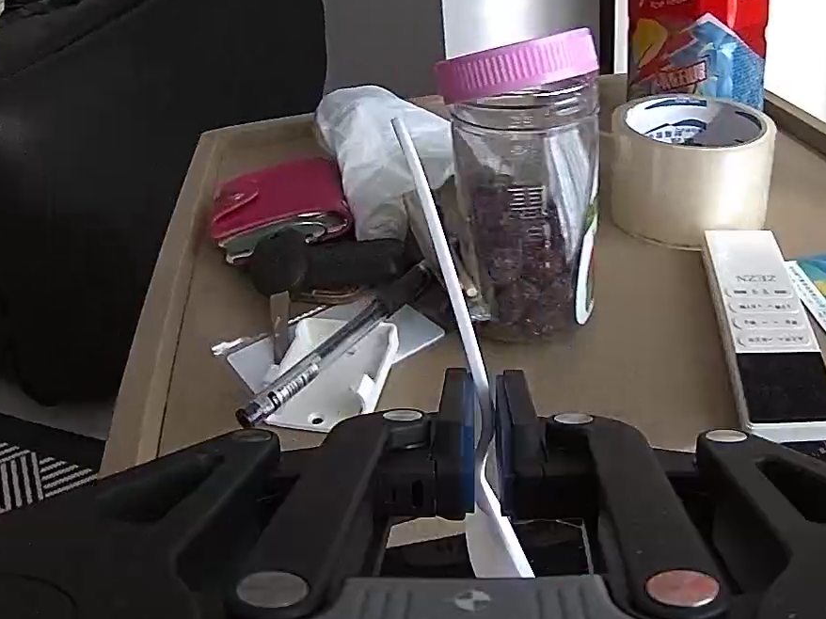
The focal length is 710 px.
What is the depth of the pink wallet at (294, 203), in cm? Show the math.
Physical size ≈ 7.5 cm
Edge pixels: (209, 224), (343, 192)
Size in pixels = sqrt((343 - 209)^2 + (224 - 192)^2) = 138 px
Distance = focal length * physical size / size in pixels = 710 * 7.5 / 138 = 38.6 cm
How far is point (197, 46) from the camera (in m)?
0.980
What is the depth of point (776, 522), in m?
0.070
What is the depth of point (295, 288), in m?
0.313
